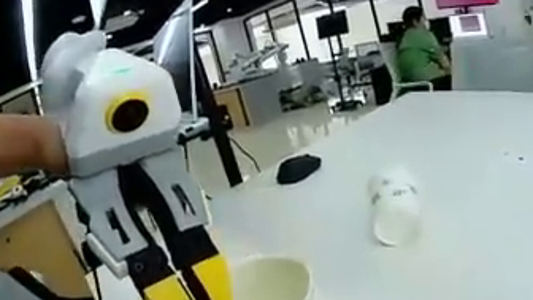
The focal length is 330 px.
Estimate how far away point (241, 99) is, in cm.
482.6
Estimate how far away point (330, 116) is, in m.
4.405
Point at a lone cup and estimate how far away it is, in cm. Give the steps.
Location: (395, 210)
Endpoints: (371, 209), (419, 205)
Apparent span = sqrt((419 - 371)^2 + (209 - 205)^2) = 48 px
Real span ≈ 5.6 cm
Distance from the camera = focal length * real span / apparent span = 330 * 5.6 / 48 = 38.5 cm
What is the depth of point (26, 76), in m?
4.122
